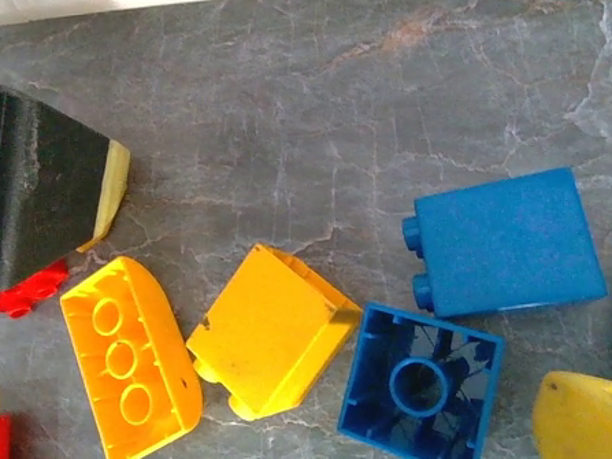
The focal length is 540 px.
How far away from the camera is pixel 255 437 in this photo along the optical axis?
0.18 metres

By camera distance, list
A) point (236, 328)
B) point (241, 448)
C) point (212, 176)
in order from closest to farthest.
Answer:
point (236, 328) < point (241, 448) < point (212, 176)

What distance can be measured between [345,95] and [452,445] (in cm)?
11.9

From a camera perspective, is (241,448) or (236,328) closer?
(236,328)

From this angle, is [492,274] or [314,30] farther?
[314,30]

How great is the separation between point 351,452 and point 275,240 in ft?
0.24

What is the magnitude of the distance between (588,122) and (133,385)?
16.5cm

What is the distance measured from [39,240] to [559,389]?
143mm

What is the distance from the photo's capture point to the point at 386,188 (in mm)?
182

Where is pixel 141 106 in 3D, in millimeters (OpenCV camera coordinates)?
(-72, -54, 226)

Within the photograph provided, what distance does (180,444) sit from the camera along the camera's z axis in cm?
19.1

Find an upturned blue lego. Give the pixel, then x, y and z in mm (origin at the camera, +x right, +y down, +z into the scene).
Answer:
(421, 389), at (28, 39, 137)

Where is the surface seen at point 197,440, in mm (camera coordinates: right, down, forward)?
(-38, 74, 189)

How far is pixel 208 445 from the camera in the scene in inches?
7.36

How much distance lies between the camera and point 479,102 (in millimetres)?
176

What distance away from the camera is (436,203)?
0.14 metres

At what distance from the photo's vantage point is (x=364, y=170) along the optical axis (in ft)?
0.61

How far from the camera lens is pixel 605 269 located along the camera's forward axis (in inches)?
6.13
